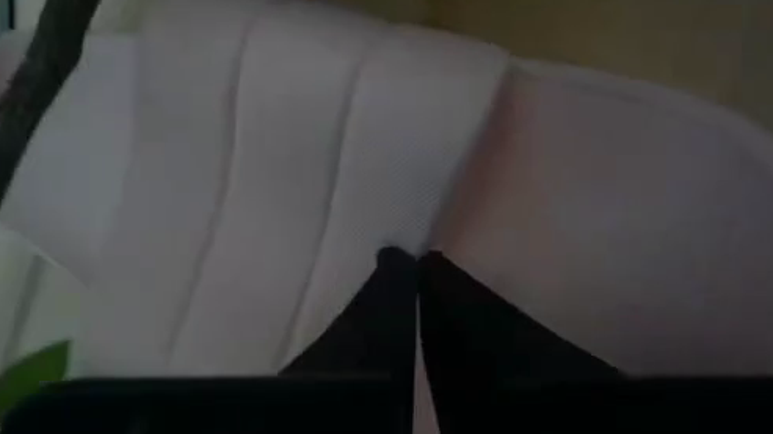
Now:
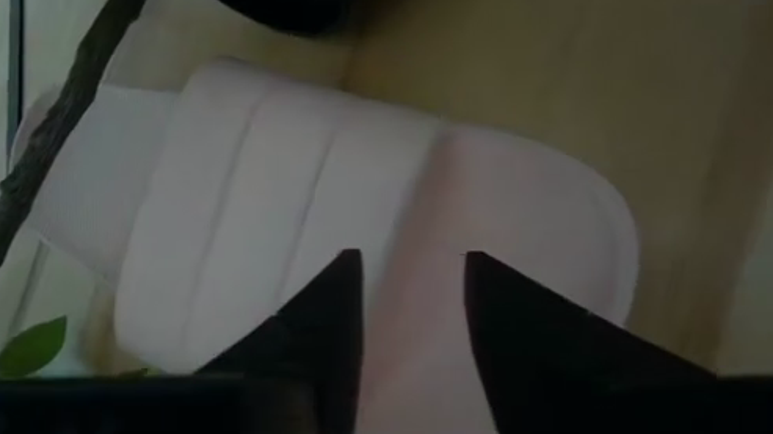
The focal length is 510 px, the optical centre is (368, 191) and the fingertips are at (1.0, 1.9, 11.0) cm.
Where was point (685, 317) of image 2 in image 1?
out of view
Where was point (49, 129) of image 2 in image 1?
[12, 106]
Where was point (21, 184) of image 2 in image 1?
out of view
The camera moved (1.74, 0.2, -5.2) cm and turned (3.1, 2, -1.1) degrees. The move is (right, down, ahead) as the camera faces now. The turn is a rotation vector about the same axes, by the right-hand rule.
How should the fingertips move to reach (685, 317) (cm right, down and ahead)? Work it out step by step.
Same point in image 1: out of view, so can't triangulate
Depth by eye ~ 13.6 cm
Right of the camera ~ 8.6 cm
Down from the camera ~ 3.4 cm
Offset = (right, down, depth) - fingertips = (8.6, 3.4, 13.6) - (1.0, 1.9, 11.0) = (7.6, 1.5, 2.6) cm
Between the fingers? no
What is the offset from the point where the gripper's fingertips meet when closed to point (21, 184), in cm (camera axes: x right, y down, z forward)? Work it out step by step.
Same point in image 1: out of view, so can't triangulate
Depth by eye ~ 15.4 cm
Right of the camera = (x - centre x) * depth / focal length = (21 - 368) * 15.4 / 510 = -10.5 cm
Down from the camera = (y - centre y) * depth / focal length = (184 - 191) * 15.4 / 510 = -0.2 cm
Offset = (right, down, depth) - fingertips = (-10.5, -0.2, 15.4) - (1.0, 1.9, 11.0) = (-11.5, -2.1, 4.4) cm
Between the fingers? no
